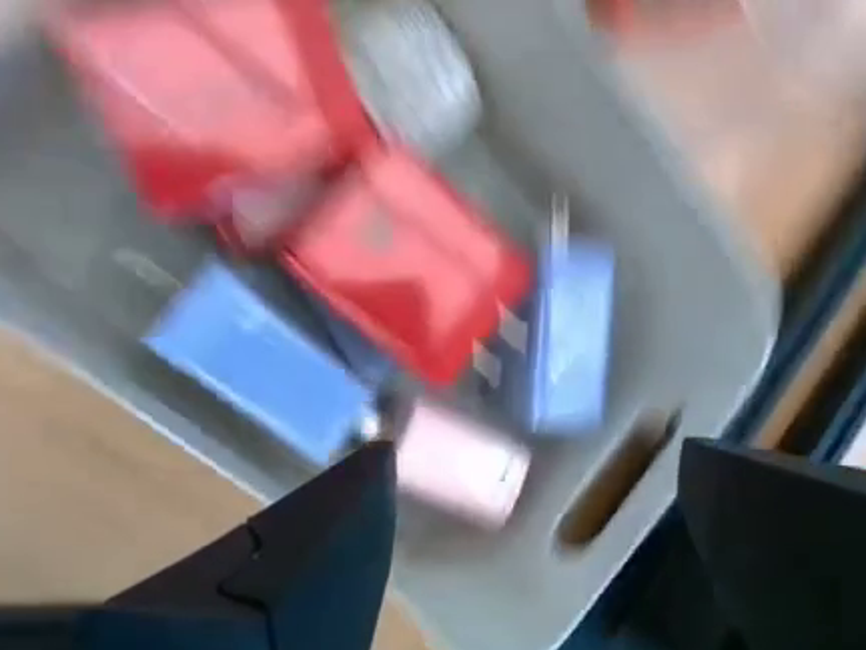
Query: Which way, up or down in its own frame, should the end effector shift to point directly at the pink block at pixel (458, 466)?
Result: Down.
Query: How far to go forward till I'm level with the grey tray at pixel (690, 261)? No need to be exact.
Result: ~0.10 metres.
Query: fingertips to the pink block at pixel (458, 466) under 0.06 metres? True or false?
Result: False.
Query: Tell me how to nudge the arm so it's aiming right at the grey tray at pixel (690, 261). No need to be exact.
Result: Right: 0.05 metres, then up: 0.01 metres.
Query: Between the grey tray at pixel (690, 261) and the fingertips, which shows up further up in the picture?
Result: The grey tray at pixel (690, 261).
